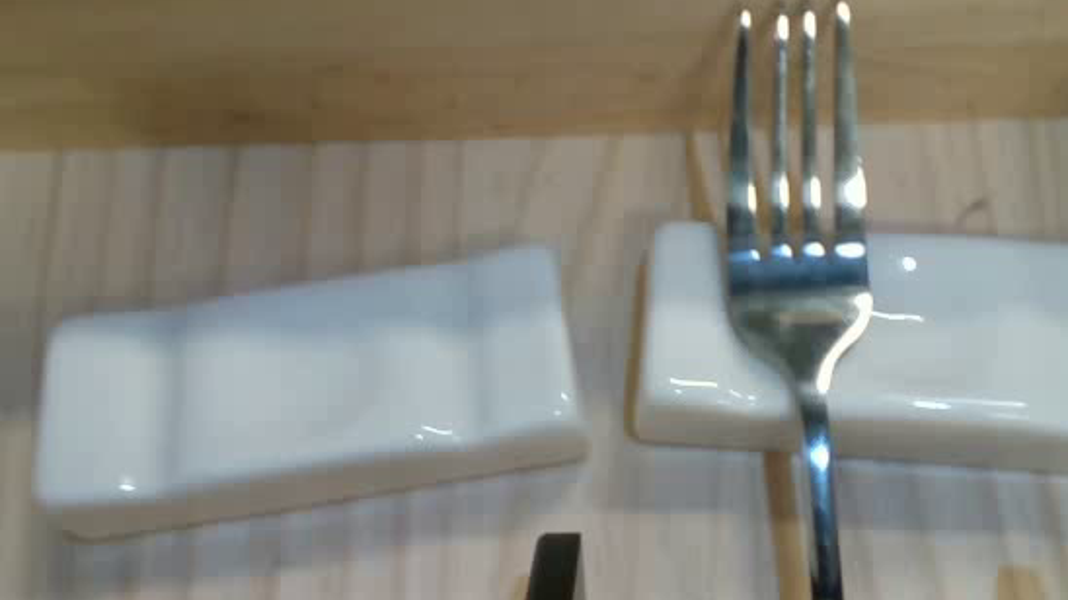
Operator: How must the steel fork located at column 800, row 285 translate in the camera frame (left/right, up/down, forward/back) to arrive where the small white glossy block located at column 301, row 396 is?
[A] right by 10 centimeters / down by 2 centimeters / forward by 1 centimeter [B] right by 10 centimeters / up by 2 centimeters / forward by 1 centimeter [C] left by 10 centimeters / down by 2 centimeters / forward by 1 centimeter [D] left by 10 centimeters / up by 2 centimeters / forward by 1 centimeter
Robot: C
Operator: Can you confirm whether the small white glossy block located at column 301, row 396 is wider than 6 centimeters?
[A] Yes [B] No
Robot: B
